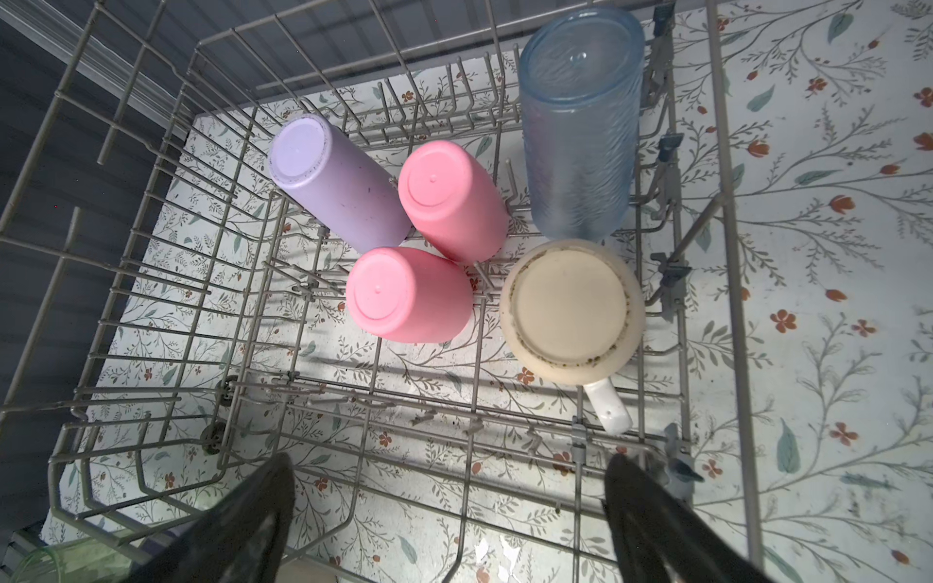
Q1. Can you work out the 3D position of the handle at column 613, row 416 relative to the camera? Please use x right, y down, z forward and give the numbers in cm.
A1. 10.2, 7.7, 20.3

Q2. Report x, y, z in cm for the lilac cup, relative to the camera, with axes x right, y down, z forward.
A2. -9.0, -7.6, 25.9

